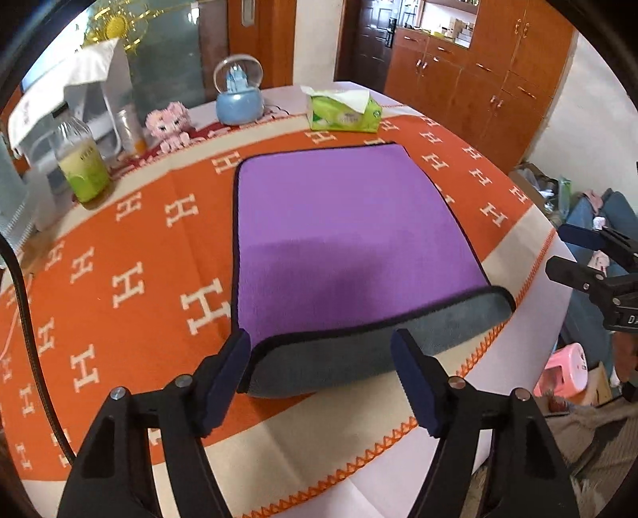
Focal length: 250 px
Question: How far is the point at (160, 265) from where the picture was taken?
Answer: 23.4 cm

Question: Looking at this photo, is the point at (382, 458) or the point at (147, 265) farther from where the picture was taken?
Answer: the point at (147, 265)

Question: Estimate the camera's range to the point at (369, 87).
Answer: 238.4 cm

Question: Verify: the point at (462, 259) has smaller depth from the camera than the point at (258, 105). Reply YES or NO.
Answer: YES

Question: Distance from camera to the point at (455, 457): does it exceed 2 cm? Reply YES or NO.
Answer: YES

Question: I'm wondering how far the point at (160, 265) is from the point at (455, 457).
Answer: 29.0 cm

